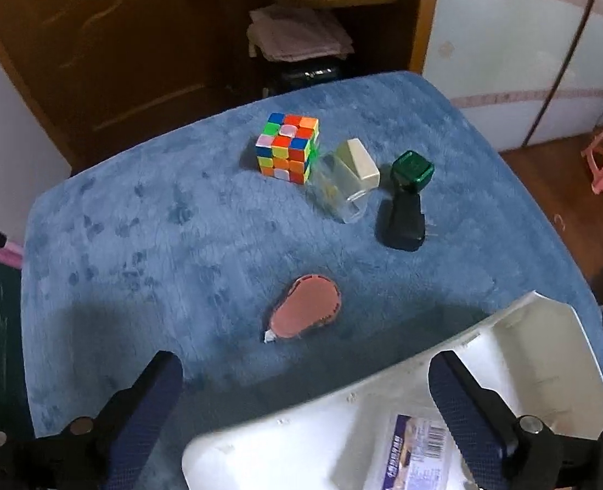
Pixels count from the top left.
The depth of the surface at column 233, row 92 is 131.7 cm.
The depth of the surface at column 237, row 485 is 22.5 cm.
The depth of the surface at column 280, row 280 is 32.0 cm.
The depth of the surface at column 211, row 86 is 125.8 cm.
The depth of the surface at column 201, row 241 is 34.5 cm.
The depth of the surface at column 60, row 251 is 35.2 cm.
